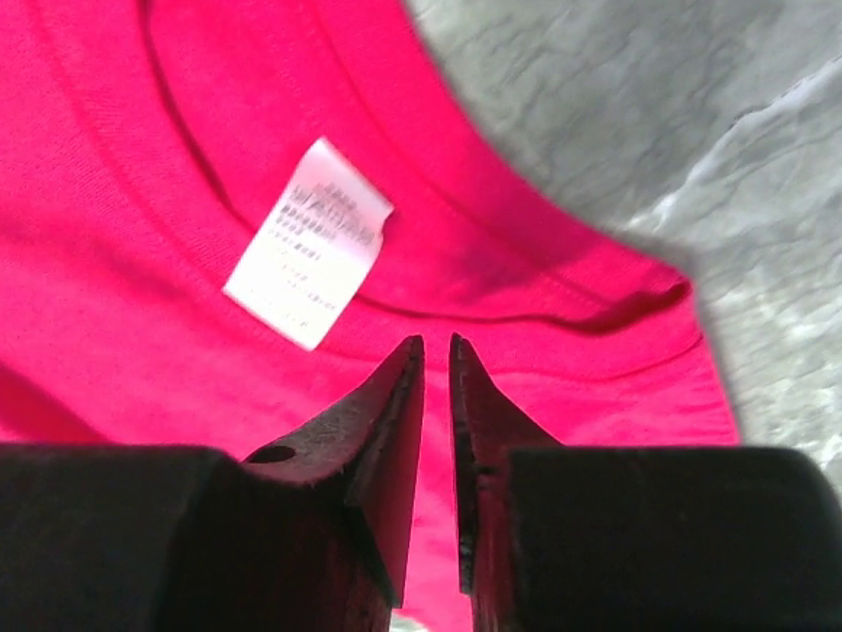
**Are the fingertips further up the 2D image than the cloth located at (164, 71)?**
No.

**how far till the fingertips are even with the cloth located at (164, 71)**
I'd say 2.5 cm.

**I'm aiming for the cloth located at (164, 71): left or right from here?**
Left for the cloth located at (164, 71).

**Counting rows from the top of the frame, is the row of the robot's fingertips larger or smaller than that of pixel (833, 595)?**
The row number is smaller for the robot's fingertips.

